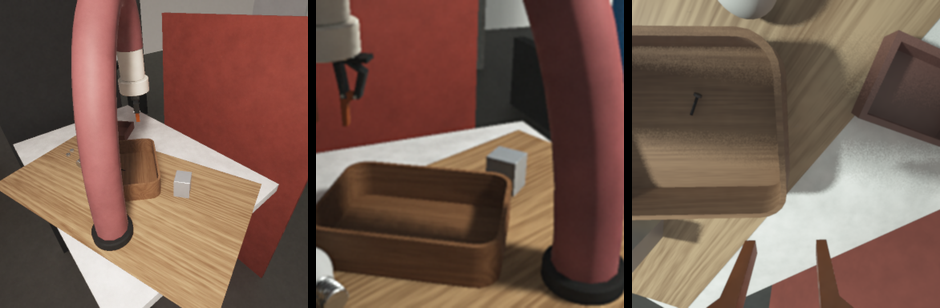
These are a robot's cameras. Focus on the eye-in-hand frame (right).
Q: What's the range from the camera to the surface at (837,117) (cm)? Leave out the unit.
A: 18.9
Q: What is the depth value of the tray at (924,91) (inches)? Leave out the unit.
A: 6.6
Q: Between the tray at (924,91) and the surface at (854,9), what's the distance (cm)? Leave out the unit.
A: 10.4
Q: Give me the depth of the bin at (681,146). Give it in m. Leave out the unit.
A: 0.214
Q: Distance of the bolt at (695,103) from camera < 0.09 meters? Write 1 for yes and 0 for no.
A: 0
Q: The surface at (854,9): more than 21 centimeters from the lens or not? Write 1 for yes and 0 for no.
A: 0
